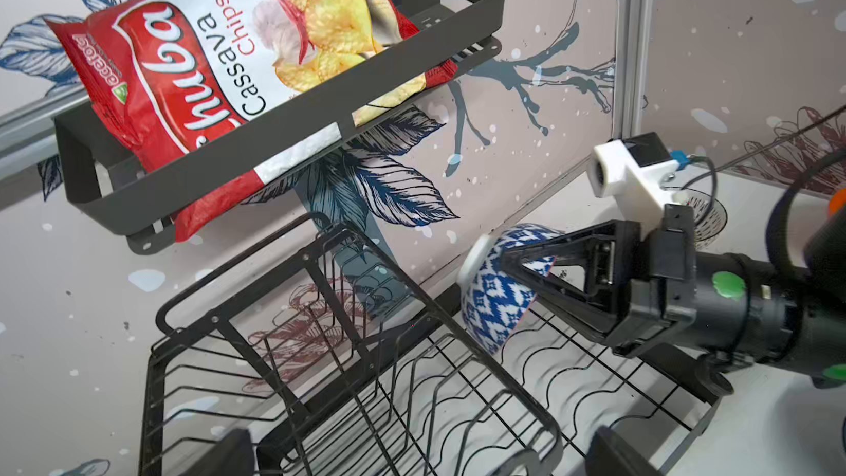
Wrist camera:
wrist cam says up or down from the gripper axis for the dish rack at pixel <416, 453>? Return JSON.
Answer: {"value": "down"}
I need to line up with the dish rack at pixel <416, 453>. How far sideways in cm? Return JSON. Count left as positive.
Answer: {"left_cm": -0.3}
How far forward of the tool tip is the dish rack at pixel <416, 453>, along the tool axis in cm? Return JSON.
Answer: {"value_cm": 19.4}
